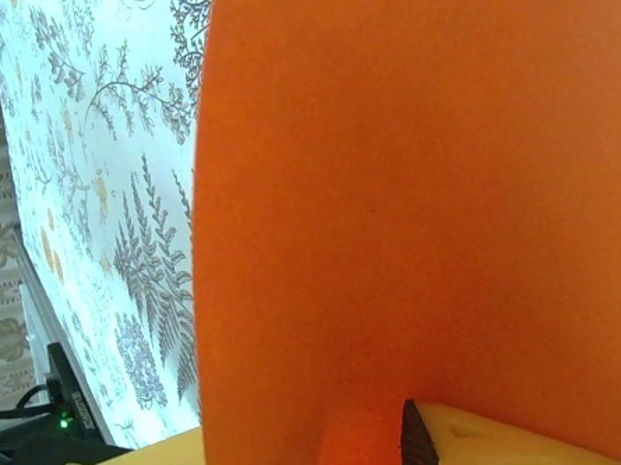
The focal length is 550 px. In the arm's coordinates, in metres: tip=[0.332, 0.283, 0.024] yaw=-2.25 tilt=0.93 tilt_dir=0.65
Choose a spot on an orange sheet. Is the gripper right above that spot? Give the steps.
Orange sheet: pixel (490, 159)
Spot straight below the gripper: (413, 397)
Error right in the image ~ 0.019 m
Error up in the image ~ 0.047 m
Image right, in the arm's axes = (cos(yaw), sin(yaw)) = (cos(-2.25), sin(-2.25)) = (-0.628, -0.778)
Image up, in the arm's axes = (-sin(yaw), cos(yaw)) = (0.778, -0.628)
Move = error right * image right + error up * image up = 0.019 * (-0.628, -0.778) + 0.047 * (0.778, -0.628) = (0.025, -0.044) m
Target = tip + move = (0.332, 0.283) + (0.025, -0.044) = (0.357, 0.239) m
Length of the move = sqrt(0.025**2 + (-0.044)**2) = 0.051 m
Lined up (within 0.02 m)? 0.051 >= 0.02, so no
